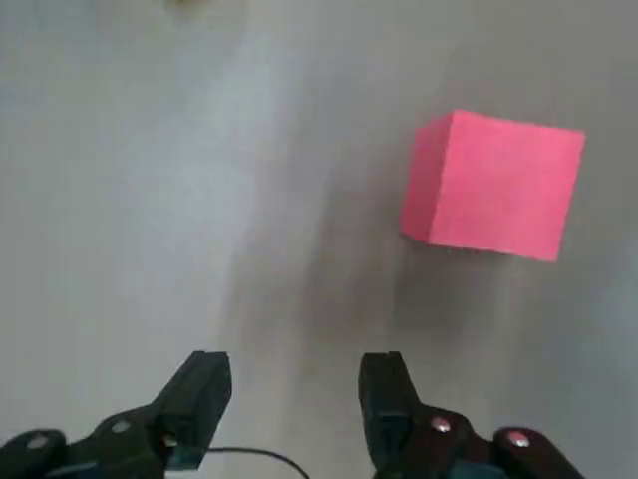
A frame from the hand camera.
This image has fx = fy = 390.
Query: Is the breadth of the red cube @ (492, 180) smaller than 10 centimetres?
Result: yes
